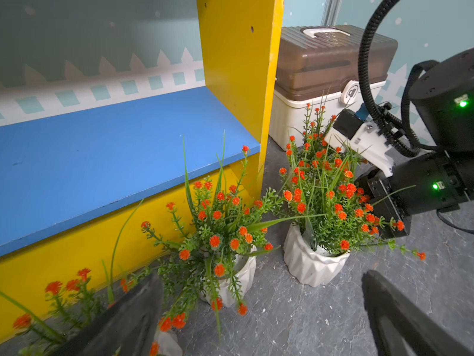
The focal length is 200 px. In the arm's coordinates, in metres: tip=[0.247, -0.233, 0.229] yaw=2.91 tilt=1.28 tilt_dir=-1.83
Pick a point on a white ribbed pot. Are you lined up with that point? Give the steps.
White ribbed pot: pixel (312, 264)
Going straight down, the gripper lands at: (252, 324)
Offset right in the picture ≈ 0.085 m
Offset up in the picture ≈ 0.080 m
Picture right, in the arm's axes = (cos(yaw), sin(yaw)) = (cos(2.91), sin(2.91)) = (-0.973, 0.230)
Picture up, in the arm's axes = (-sin(yaw), cos(yaw)) = (-0.230, -0.973)
Move = offset right × picture right + offset up × picture up = 0.085 × (-0.973, 0.230) + 0.080 × (-0.230, -0.973) = (-0.101, -0.058) m
New position = tip + move = (0.247, -0.233) + (-0.101, -0.058) = (0.146, -0.291) m
Length of the move = √((-0.101)² + (-0.058)²) = 0.116 m
Lined up (within 0.02 m)? 0.116 ≥ 0.02, so no
